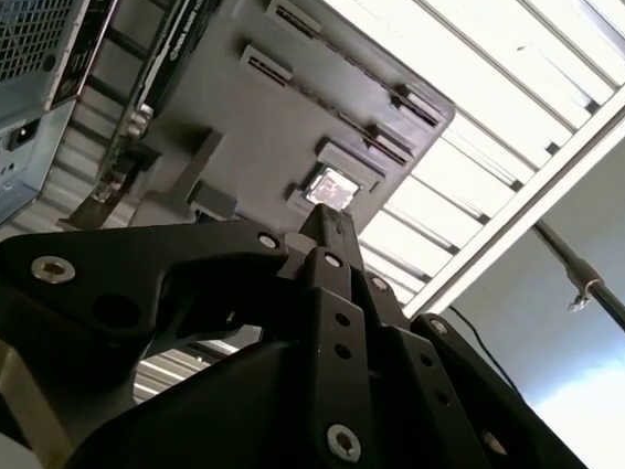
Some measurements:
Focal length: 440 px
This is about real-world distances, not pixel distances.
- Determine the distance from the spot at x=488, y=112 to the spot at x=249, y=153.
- about 7.5 inches
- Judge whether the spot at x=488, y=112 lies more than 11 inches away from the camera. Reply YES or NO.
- YES
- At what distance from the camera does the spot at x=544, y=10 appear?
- about 12.0 inches
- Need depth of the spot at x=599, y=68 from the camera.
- about 12.8 inches
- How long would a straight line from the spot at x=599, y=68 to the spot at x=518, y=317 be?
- about 52.5 inches
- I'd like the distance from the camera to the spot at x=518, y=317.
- about 58.7 inches
